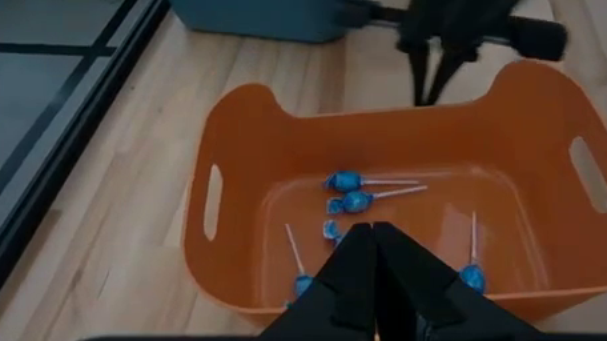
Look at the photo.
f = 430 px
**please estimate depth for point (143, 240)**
roughly 40.4 cm

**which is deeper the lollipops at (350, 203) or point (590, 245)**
the lollipops at (350, 203)

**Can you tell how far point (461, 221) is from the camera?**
roughly 36.6 cm

